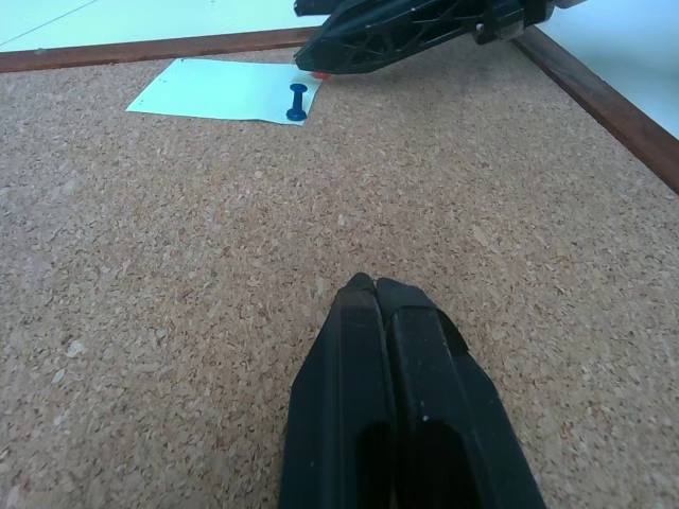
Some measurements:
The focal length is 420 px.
1. At what distance from the camera does the spot at (446,237) appear?
122 millimeters
2. need distance the spot at (620,167) to the spot at (505,95)
56 millimeters
3. How far is the spot at (663,450) from the spot at (45,77)?
261 millimeters
4. Is the spot at (268,195) or the spot at (251,282) the nearer one?
the spot at (251,282)
5. I'm wondering how far the spot at (251,282) is from the spot at (268,195).
35 millimeters
6. Quick sanity check: the spot at (620,167) more than 280 millimeters out from the camera?
no
7. Does the spot at (45,77) appear deeper in the image than the spot at (663,450)?
yes
8. Quick one: depth of the spot at (505,95)?
175 millimeters
